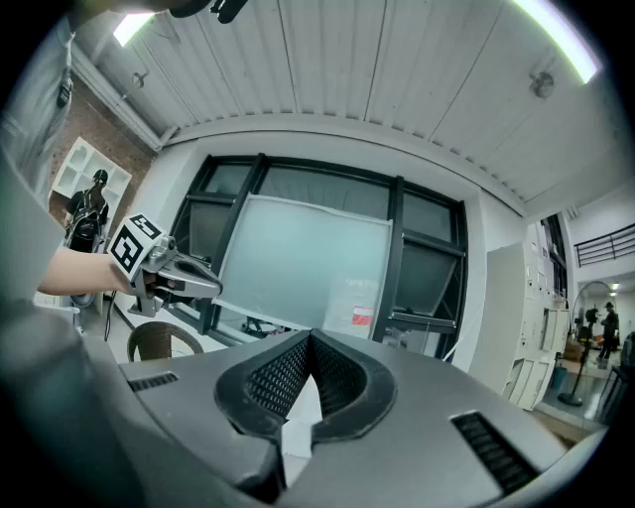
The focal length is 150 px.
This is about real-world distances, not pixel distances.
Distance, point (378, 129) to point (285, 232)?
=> ~1.41m
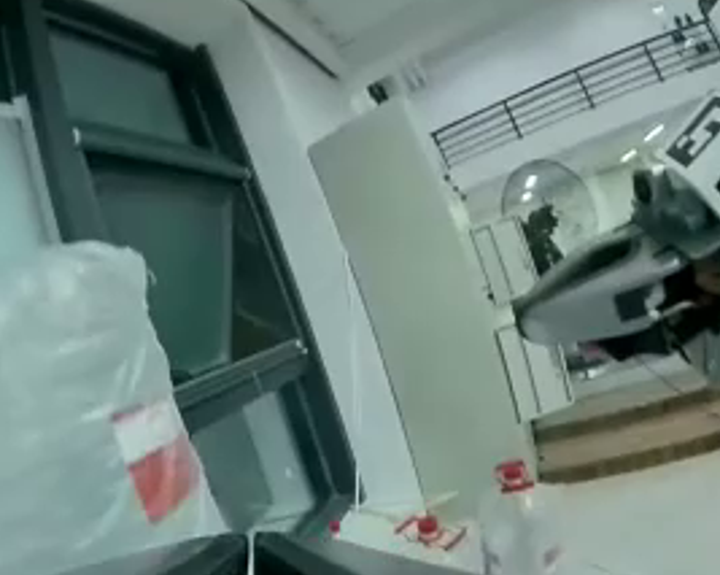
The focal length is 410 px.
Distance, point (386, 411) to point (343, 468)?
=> ~0.33m
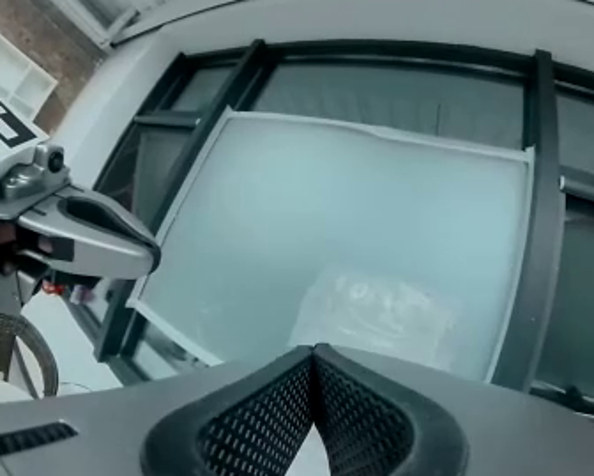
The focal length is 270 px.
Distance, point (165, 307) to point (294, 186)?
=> ~0.87m
